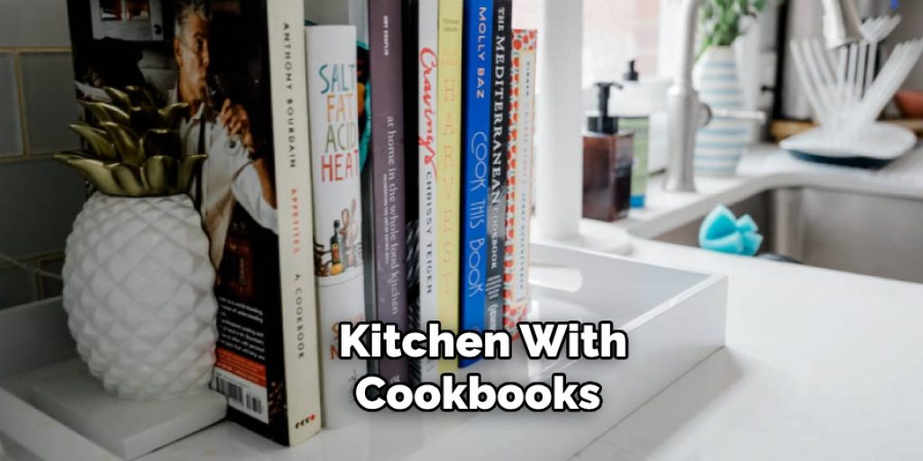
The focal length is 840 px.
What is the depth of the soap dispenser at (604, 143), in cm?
121.9
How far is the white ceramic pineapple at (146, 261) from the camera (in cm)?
49.6
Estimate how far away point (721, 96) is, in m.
1.634
